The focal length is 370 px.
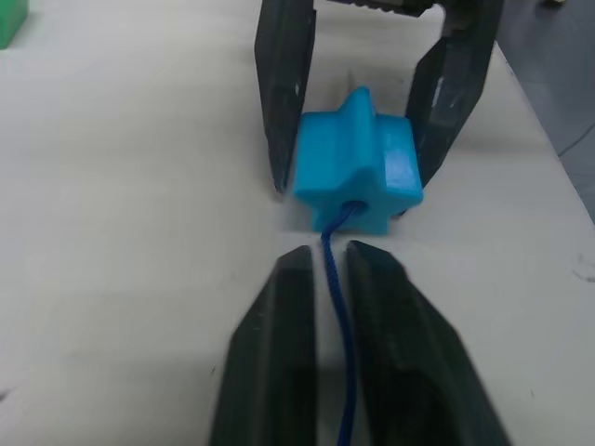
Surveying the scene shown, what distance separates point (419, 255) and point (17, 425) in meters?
0.11

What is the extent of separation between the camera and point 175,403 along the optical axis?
0.08 m

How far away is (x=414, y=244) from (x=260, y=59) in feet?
0.23

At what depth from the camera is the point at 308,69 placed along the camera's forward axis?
10.6cm

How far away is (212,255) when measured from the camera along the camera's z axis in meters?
0.11

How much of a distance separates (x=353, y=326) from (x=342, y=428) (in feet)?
0.07

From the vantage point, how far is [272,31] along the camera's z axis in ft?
0.33

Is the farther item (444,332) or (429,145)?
(429,145)

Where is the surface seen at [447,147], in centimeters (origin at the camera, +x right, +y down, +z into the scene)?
(4.2, -2.0, 10.0)

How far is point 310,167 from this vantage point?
0.10 m

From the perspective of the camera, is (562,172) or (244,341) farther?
(562,172)

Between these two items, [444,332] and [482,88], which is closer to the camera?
[444,332]

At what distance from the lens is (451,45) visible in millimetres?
98

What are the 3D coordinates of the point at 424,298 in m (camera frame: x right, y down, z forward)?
(0.026, 0.016, 0.074)

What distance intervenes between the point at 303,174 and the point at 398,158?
0.03 meters

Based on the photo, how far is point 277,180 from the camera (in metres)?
0.11

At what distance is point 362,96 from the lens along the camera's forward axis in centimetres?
9.5
